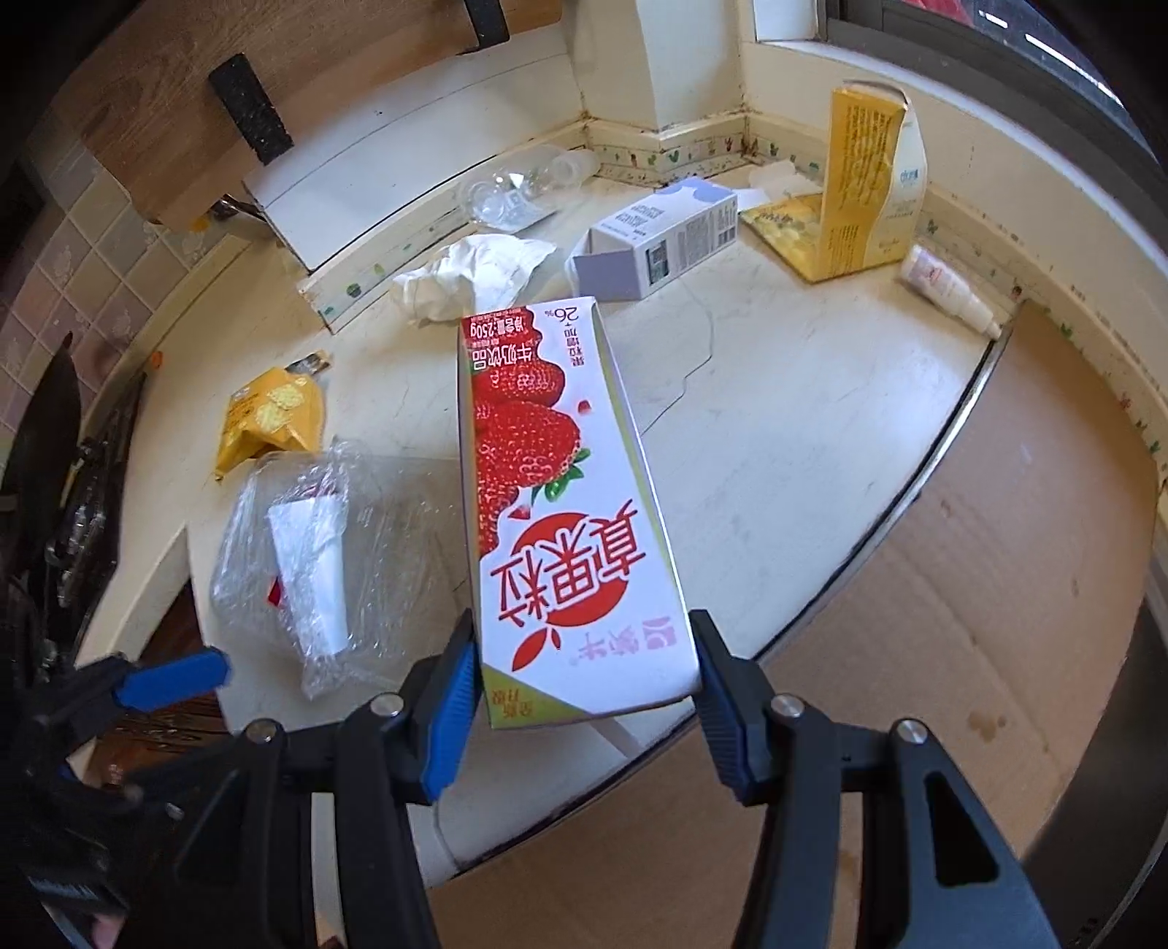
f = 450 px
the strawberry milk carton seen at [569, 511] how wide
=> Something like 49 millimeters.
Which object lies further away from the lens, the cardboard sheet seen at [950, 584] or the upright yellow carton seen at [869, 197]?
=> The more distant is the upright yellow carton.
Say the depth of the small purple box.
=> 193 millimeters, roughly.
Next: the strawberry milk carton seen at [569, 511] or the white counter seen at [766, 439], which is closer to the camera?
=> The strawberry milk carton is closer.
